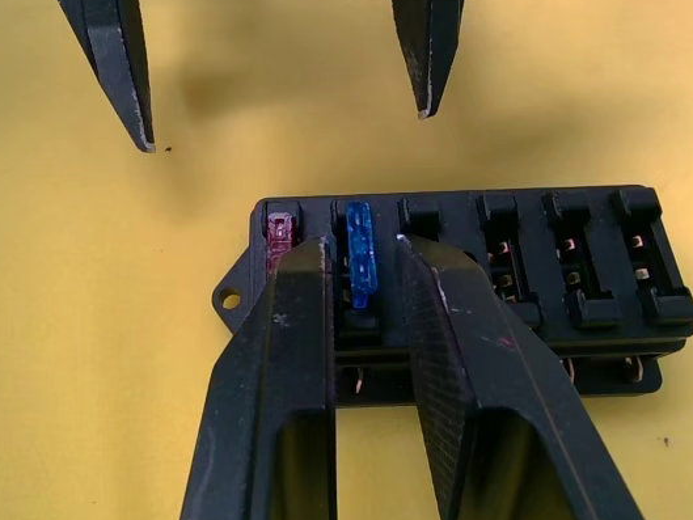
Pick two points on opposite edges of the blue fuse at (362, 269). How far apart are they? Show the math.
Actual size ~ 2.3 cm
Edges: (358, 201), (365, 307)
Size in the image = sqrt((365 - 358)**2 + (307 - 201)**2) = 106 px
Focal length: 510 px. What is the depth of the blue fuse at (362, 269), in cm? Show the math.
Distance = focal length * actual size / size in the image = 510 * 2.3 / 106 = 11.1 cm
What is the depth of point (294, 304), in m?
0.071
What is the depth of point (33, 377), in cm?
12.1
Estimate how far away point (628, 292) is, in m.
0.104
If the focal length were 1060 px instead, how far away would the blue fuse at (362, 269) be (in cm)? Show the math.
Distance = focal length * actual size / size in the image = 1060 * 2.3 / 106 = 23.0 cm
